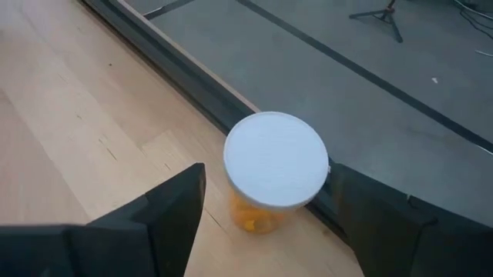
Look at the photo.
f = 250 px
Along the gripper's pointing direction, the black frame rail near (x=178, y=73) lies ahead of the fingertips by 105 millimetres.
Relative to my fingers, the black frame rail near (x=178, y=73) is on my left.
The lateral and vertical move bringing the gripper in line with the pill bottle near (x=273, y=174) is 0 millimetres to the right and 8 millimetres up.
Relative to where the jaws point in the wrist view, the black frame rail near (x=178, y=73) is 34 millimetres up.
